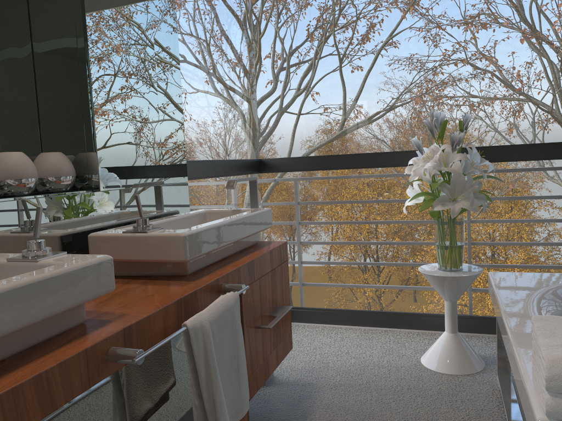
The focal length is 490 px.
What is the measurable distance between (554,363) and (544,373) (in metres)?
0.05

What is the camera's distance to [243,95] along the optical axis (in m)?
13.6

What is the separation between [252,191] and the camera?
230cm

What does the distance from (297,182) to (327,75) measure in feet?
8.76

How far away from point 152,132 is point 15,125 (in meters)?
0.49

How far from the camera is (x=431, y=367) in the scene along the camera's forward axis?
7.83 ft

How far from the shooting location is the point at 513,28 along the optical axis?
47.9ft

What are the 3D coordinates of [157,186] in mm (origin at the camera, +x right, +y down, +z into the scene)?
(-509, -78, 2003)

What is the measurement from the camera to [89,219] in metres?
1.63

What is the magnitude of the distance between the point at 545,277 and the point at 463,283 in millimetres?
355

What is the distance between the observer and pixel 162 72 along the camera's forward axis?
2056 mm

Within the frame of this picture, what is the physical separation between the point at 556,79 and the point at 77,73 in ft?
44.2

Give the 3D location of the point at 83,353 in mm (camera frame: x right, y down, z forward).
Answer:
(-380, 285, 938)

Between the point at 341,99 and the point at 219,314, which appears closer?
the point at 219,314

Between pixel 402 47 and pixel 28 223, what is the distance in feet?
14.2

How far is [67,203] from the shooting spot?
1.53m

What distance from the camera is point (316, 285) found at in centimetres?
737

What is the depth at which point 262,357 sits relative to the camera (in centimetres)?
181

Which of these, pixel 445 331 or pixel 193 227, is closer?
pixel 193 227

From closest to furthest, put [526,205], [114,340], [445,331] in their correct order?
[114,340] < [445,331] < [526,205]

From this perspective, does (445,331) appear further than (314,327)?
No

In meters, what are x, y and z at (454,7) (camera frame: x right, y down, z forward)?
(1.63, -1.86, 4.57)

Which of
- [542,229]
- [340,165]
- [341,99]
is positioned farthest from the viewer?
[341,99]
